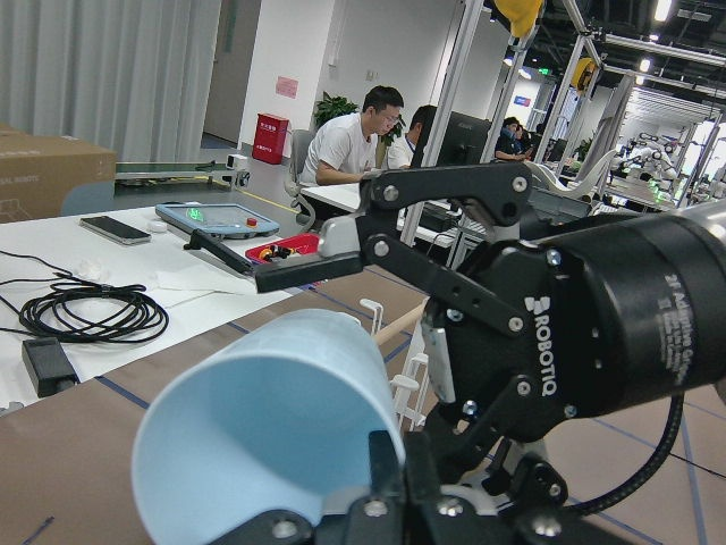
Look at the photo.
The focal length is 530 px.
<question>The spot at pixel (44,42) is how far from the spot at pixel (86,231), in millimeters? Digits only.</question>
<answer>2719</answer>
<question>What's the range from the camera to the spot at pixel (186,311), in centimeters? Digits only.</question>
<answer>100.7</answer>
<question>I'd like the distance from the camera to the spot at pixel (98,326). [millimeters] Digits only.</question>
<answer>863</answer>
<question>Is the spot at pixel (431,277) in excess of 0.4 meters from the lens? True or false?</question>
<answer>false</answer>
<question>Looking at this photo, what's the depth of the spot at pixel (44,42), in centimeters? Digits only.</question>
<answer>321.9</answer>
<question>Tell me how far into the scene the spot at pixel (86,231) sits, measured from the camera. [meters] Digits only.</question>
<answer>1.241</answer>
